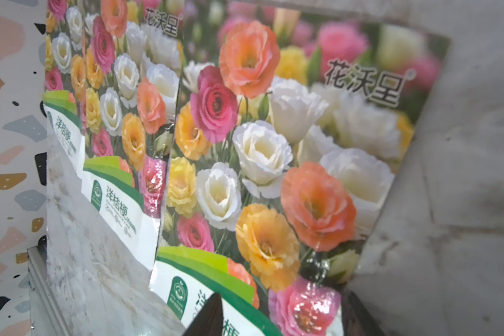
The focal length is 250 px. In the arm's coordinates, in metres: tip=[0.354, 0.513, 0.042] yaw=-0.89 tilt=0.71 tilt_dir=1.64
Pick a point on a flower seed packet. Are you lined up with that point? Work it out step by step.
Flower seed packet: pixel (303, 92)
Going straight down, the gripper lands at: (298, 292)
Error right in the image: about 0.002 m
Error up in the image: about 0.077 m
Image right, in the arm's axes = (cos(yaw), sin(yaw)) = (cos(-0.89), sin(-0.89)) = (0.629, -0.777)
Image up, in the arm's axes = (-sin(yaw), cos(yaw)) = (0.777, 0.629)
Move = error right * image right + error up * image up = 0.002 * (0.629, -0.777) + 0.077 * (0.777, 0.629) = (0.061, 0.047) m
Goal = tip + move = (0.354, 0.513) + (0.061, 0.047) = (0.415, 0.560) m
Distance to move = sqrt(0.061^2 + 0.047^2) = 0.077 m
Lined up (within 0.02 m)? 0.077 >= 0.02, so no
